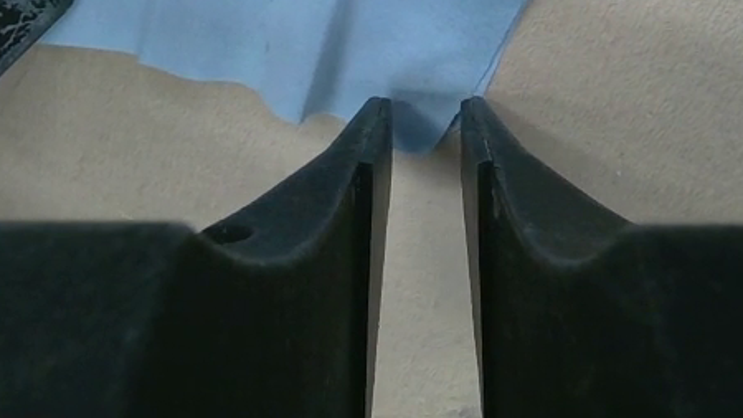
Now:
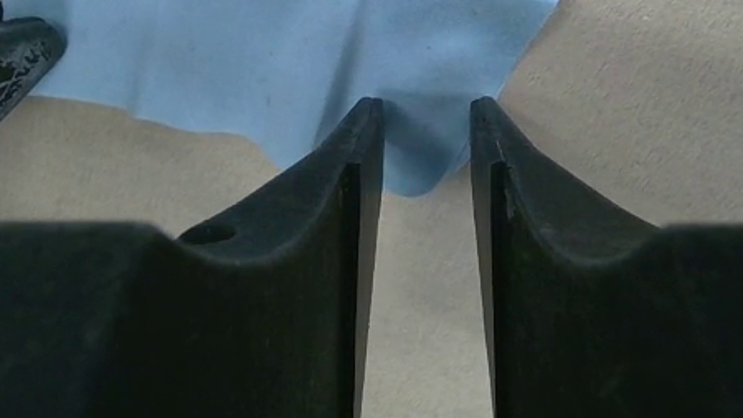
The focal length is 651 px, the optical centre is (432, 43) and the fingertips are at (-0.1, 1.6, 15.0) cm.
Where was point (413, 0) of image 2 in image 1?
out of view
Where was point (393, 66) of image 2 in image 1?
[393, 16]
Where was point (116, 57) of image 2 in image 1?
[126, 3]
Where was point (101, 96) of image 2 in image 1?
[110, 44]
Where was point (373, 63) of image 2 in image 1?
[373, 12]
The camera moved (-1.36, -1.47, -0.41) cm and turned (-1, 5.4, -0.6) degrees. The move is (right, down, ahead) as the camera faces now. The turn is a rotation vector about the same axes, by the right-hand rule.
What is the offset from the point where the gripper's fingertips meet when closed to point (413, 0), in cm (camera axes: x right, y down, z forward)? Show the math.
Same point in image 1: out of view, so can't triangulate
Estimated depth ~ 14.2 cm
Right of the camera = (x - centre x) * depth / focal length = (413 - 432) * 14.2 / 651 = -0.4 cm
Down from the camera = (y - centre y) * depth / focal length = (0 - 43) * 14.2 / 651 = -0.9 cm
Offset = (right, down, depth) - fingertips = (-0.4, -0.9, 14.2) - (-0.1, 1.6, 15.0) = (-0.3, -2.5, -0.8) cm
If I closed now, would that point be between the fingertips? no
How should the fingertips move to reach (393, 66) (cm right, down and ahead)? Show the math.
Same point in image 1: (393, 16)
Lens distortion: small
Corrected for the turn = (393, 16) rotated by (1, -5.4, 0.6) degrees = (331, 4)
Shift in x = 331 - 393 = -62 px
Pixels from centre = 331 - 432 = -101 px
Depth = (focal length * move right - pixels from centre * move ahead) / shift = (651 * (-1.36) - (-101) * (-0.41)) / (-62) = (-885.36 - 41.41) / (-62) = -926.77 / (-62) = 14.9 cm
Right of the camera = (x - centre x) * depth / focal length = (393 - 432) * 14.9 / 651 = -0.9 cm
Down from the camera = (y - centre y) * depth / focal length = (66 - 43) * 14.9 / 651 = 0.5 cm
Offset = (right, down, depth) - fingertips = (-0.9, 0.5, 14.9) - (-0.1, 1.6, 15.0) = (-0.8, -1.1, -0.1) cm
If I closed now, would that point be between the fingertips? maybe
